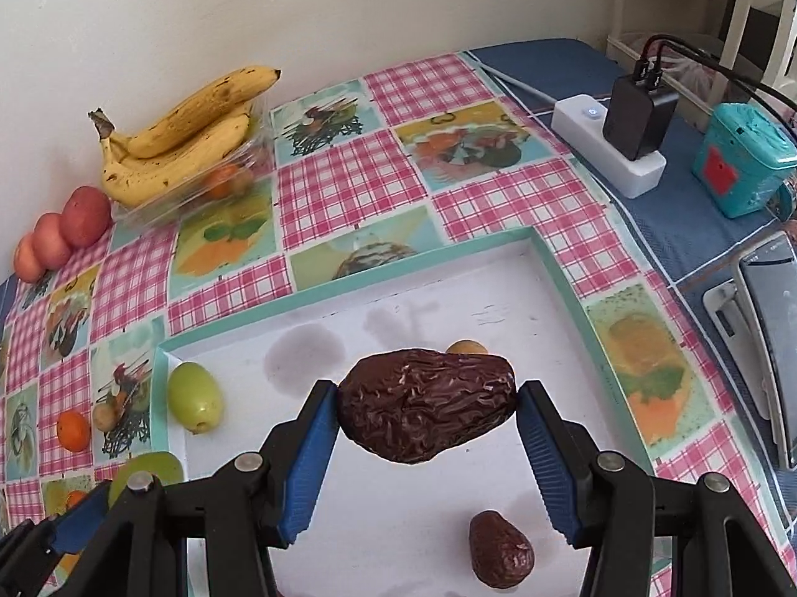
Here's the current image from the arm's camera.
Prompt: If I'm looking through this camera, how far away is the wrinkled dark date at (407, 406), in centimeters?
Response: It's about 9.7 cm away.

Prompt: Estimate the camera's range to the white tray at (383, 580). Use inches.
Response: I'd say 6.7 in.

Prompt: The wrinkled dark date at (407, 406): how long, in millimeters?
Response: That's around 51 mm.

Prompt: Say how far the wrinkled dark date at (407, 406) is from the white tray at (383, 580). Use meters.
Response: Best guess: 0.154 m.

